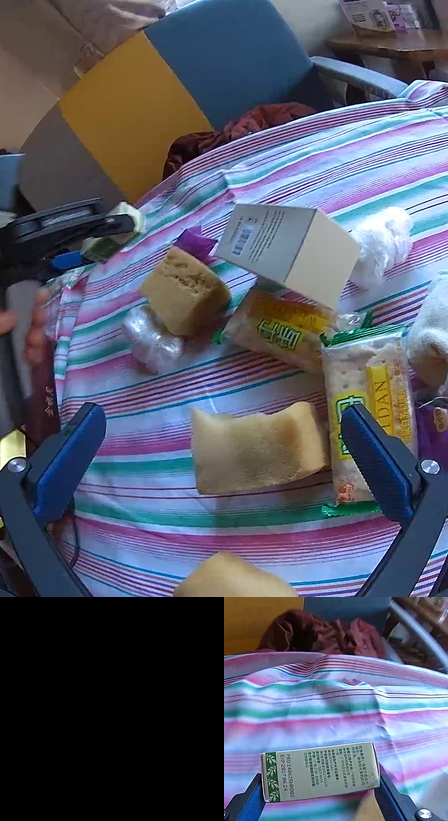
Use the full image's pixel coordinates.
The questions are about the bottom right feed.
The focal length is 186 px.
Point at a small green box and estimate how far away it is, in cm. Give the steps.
Location: (321, 772)
Opposite edges: (317, 747), (322, 797)
Size in pixels = sqrt((322 - 317)^2 + (797 - 747)^2) = 50 px
True size: about 2.7 cm
Depth = focal length * true size / size in pixels = 186 * 2.7 / 50 = 10.0 cm
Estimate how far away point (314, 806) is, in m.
0.194
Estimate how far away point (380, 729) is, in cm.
26.4
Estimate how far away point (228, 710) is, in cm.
22.5
